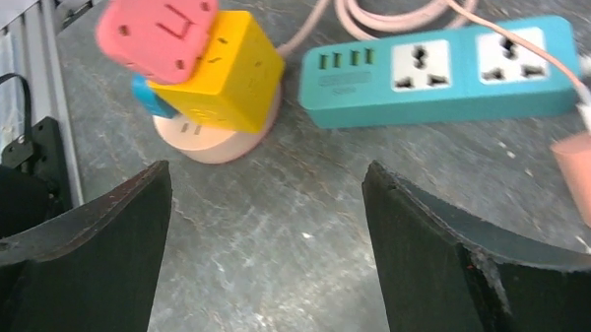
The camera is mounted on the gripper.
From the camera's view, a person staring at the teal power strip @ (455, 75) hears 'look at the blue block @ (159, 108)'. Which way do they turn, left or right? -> left
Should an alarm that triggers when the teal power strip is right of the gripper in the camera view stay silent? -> no
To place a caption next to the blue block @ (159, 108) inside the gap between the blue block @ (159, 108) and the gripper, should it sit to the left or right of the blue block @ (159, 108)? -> right
